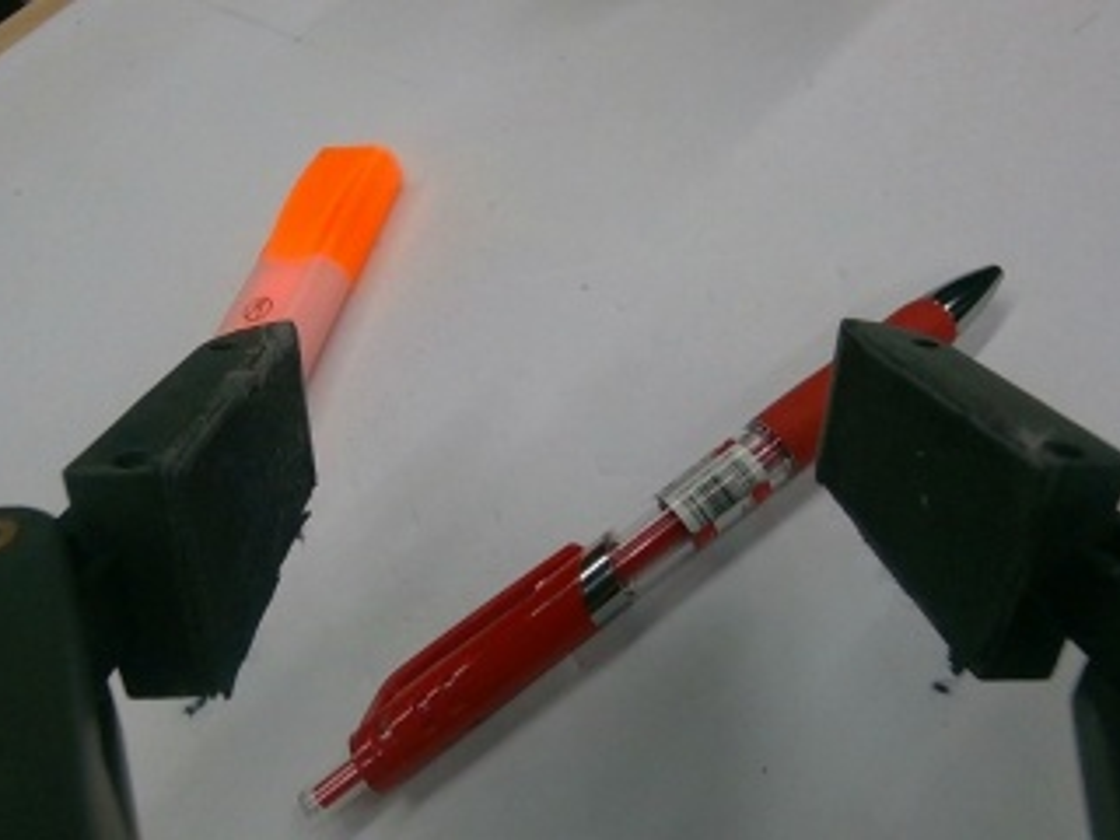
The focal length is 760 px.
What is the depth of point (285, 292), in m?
0.176
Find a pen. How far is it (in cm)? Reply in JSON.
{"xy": [547, 614], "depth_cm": 12.4}
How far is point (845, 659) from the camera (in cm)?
11.7
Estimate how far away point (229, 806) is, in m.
0.131
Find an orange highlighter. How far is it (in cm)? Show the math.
Location: (334, 211)
Endpoints: (274, 226), (359, 268)
Apparent size = sqrt((359 - 274)**2 + (268 - 226)**2) = 95 px
Real size ~ 2.3 cm
Distance from the camera = focal length * real size / apparent size = 760 * 2.3 / 95 = 18.4 cm
